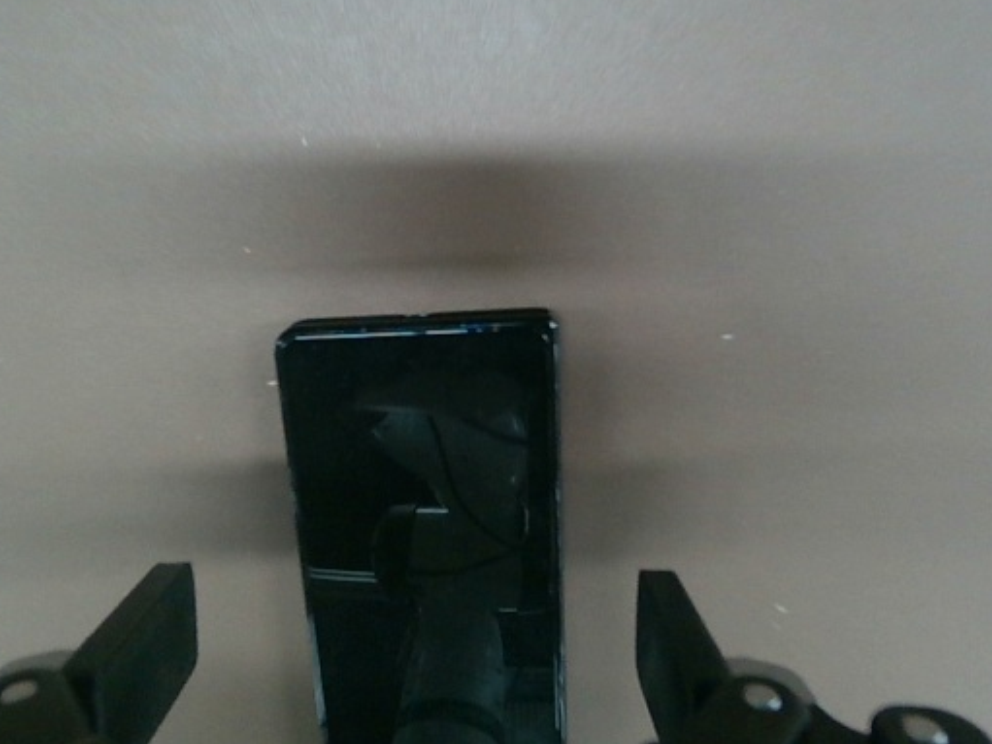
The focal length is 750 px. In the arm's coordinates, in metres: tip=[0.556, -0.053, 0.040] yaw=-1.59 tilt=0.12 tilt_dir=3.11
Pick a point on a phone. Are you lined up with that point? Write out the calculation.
Phone: pixel (420, 506)
Where the gripper would land: (430, 510)
Offset right in the picture: about -0.002 m
Offset up in the picture: about 0.001 m
Picture right, in the arm's axes = (cos(yaw), sin(yaw)) = (cos(-1.59), sin(-1.59)) = (-0.019, -1.000)
Picture up, in the arm's axes = (-sin(yaw), cos(yaw)) = (1.000, -0.019)
Move = offset right * picture right + offset up * picture up = -0.002 * (-0.019, -1.000) + 0.001 * (1.000, -0.019) = (0.001, 0.002) m
Target = tip + move = (0.556, -0.053) + (0.001, 0.002) = (0.557, -0.051) m
Distance to move = sqrt(0.001^2 + 0.002^2) = 0.002 m
Lined up (within 0.02 m)? 0.002 < 0.02, so yes
